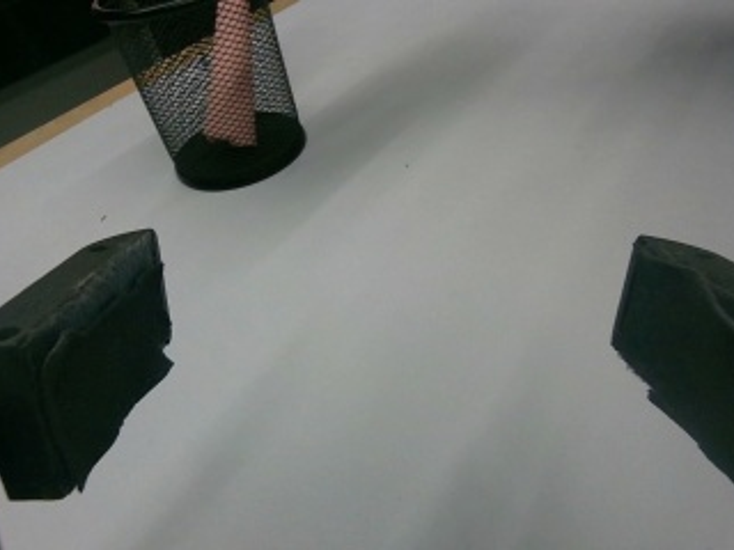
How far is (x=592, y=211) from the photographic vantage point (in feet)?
0.73

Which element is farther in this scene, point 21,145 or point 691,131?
point 21,145

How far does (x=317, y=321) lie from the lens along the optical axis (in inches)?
7.87

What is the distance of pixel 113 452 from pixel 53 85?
1767 mm

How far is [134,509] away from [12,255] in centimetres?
19.1

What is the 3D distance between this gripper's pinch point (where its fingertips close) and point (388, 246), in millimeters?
116

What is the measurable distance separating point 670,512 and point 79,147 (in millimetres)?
410

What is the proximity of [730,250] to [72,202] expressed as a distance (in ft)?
1.13

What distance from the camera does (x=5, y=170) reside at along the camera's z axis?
360 mm

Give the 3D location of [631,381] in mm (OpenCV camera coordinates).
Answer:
(84, 34, 160)

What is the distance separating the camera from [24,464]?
65 mm

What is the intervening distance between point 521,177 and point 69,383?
0.23 metres

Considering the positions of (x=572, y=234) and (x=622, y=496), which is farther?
(x=572, y=234)

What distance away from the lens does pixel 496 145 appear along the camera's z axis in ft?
0.90

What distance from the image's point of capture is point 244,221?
26.0cm

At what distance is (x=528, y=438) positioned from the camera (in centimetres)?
15.1

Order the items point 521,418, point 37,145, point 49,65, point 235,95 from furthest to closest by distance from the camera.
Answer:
point 49,65
point 37,145
point 235,95
point 521,418

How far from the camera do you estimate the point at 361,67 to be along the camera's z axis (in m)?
0.39

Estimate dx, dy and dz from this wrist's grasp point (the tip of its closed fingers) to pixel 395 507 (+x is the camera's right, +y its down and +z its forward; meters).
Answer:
(0.001, 0.065, 0.031)

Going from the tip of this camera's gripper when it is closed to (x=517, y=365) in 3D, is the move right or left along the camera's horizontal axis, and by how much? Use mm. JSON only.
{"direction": "right", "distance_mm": 44}

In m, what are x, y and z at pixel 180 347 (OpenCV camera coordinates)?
(-0.076, 0.029, 0.201)

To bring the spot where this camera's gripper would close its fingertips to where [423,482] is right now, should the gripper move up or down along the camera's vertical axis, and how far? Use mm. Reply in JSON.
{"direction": "down", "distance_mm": 59}

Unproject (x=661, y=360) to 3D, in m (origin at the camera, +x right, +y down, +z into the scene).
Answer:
(0.048, 0.014, 0.081)

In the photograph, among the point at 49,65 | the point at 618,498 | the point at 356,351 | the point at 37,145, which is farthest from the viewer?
the point at 49,65

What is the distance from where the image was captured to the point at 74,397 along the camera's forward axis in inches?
2.66

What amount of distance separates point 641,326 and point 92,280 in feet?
0.29

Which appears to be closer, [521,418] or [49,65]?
[521,418]
